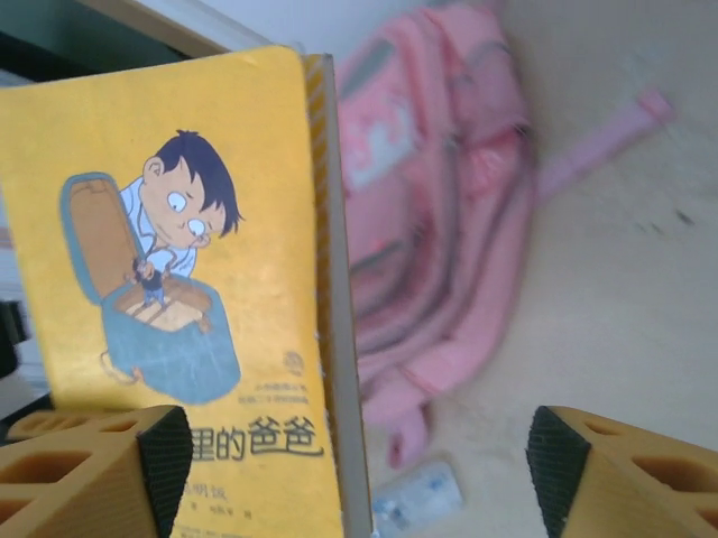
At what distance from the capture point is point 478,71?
1.289ft

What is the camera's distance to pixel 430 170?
0.39 meters

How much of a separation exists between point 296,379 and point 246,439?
0.04 m

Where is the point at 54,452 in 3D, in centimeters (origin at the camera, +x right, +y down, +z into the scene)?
(-5.1, 3.1, 7.2)

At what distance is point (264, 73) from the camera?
5.32 inches

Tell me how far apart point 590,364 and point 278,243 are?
0.878 ft

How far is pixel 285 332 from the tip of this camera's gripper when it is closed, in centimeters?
6.5

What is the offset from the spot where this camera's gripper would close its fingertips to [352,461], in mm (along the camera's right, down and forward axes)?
(-4, 38, 73)

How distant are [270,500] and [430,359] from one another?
0.777 feet

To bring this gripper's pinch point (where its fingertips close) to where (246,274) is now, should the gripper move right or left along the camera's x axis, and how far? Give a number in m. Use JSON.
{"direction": "left", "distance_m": 0.040}

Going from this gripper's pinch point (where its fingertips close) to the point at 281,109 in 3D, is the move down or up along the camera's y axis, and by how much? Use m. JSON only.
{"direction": "up", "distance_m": 0.085}

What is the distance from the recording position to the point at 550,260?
35.5 centimetres

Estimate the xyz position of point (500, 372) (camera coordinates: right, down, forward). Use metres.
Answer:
(0.118, 0.089, 0.369)

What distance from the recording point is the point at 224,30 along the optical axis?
2.147 ft

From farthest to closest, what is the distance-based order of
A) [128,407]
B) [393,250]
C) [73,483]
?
[393,250]
[128,407]
[73,483]

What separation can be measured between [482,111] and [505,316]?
18.0 cm

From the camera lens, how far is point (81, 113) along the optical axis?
6.06 inches

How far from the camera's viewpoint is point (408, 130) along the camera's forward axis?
1.410 ft

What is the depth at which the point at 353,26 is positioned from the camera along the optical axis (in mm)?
625

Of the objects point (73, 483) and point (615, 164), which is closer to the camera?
point (73, 483)

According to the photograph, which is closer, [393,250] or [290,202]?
[290,202]

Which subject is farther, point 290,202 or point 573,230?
point 573,230

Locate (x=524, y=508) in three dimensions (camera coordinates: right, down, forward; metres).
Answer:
(0.124, 0.182, 0.328)

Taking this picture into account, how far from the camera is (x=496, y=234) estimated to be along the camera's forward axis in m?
0.37

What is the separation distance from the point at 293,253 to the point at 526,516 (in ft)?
0.99

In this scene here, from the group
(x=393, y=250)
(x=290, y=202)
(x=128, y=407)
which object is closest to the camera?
(x=290, y=202)

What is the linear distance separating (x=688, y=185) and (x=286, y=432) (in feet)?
0.98
